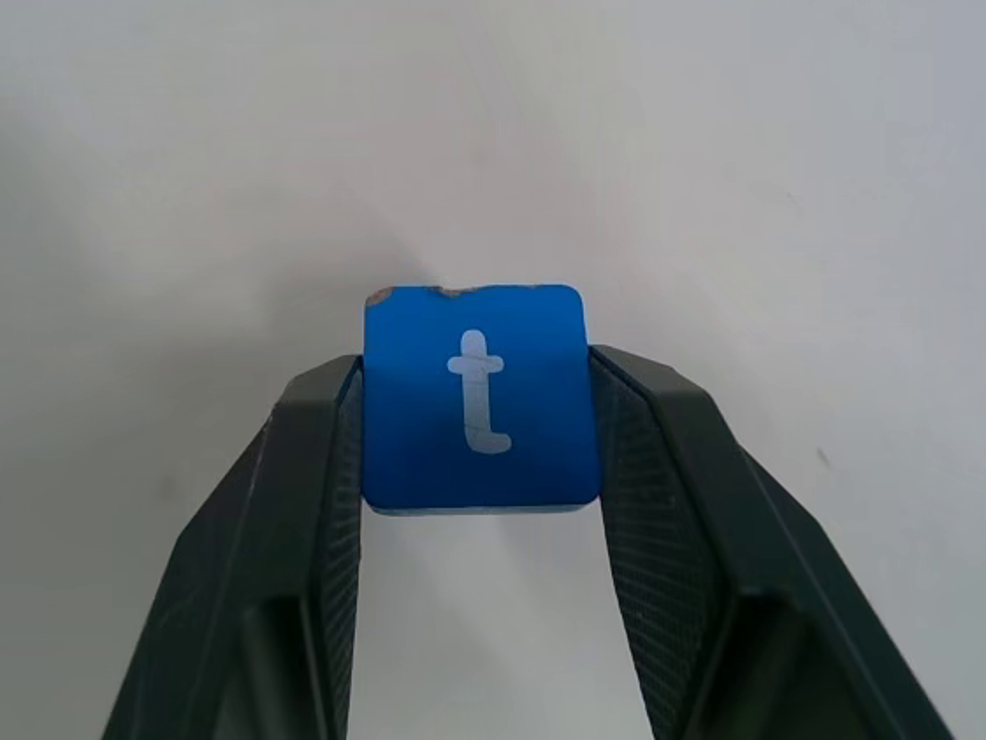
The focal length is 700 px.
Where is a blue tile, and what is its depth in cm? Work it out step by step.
Pixel: (478, 410)
Opposite edges: (481, 289), (481, 507)
Size in pixels = 507 - 289 = 218 px
True size ~ 3.0 cm
Depth = focal length * true size / size in pixels = 700 * 3.0 / 218 = 9.6 cm
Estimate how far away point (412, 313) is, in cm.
9.8
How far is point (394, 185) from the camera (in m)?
0.135
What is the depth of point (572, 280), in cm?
13.1
